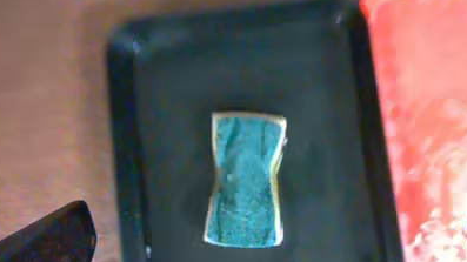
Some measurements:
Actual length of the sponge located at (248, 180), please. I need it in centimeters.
9.4

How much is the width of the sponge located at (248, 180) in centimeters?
4.6

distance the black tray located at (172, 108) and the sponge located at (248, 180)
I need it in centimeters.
8.6

